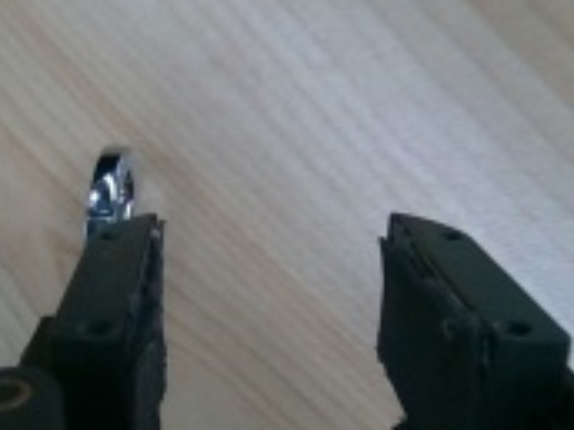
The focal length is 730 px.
Please tell me the depth of the surface at column 21, row 111 as seen from the camera. A rough figure will do. Spell it out.
Answer:
Seventeen centimetres.
how far away is the surface at column 318, row 391 from the camera in this shot
A rough figure will do. Spell it out.
Answer:
Sixteen centimetres.
How much distance lies between the surface at column 261, row 81 and the surface at column 372, row 385, point to point? A rough figure will do. Spell it out.
Answer:
Seven centimetres.
What's the camera's distance to the surface at column 265, row 171? A rough figure will do. Spell it out.
Answer:
Seventeen centimetres.
What distance is the surface at column 315, row 401 from the camera at? A rough figure will do. Spell it out.
Answer:
Sixteen centimetres.
